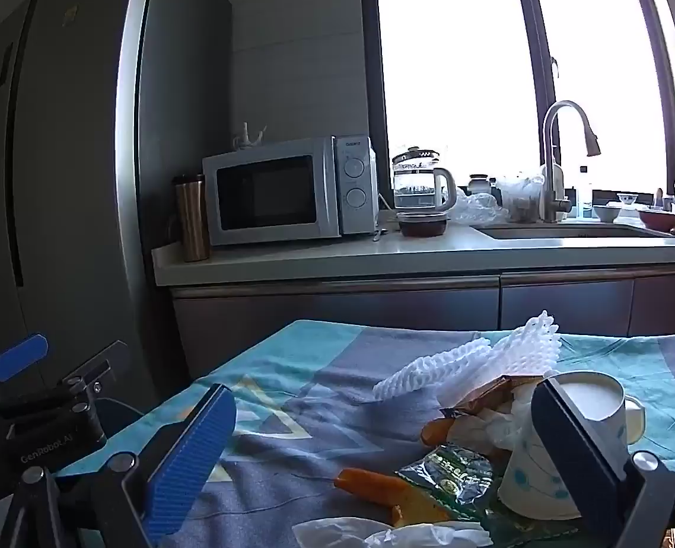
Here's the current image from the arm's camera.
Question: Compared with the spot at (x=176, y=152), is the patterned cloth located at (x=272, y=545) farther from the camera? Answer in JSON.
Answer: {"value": false}

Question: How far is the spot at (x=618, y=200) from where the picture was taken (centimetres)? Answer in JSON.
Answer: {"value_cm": 112.8}

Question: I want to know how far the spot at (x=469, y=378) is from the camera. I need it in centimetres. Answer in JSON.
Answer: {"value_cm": 26.4}

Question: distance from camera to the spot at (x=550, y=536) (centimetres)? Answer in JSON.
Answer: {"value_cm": 14.2}

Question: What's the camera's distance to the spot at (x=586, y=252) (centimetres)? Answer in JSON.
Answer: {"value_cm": 62.7}

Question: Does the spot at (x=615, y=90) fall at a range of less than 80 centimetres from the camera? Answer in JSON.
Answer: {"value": false}

